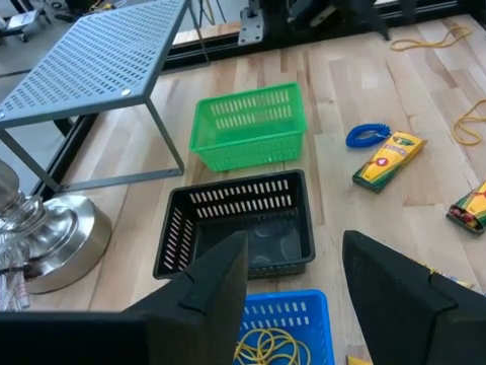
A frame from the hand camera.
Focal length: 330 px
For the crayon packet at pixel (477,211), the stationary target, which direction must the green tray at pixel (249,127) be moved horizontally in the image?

Right

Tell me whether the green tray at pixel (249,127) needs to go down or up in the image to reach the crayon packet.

Down

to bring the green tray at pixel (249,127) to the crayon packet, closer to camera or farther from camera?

Closer

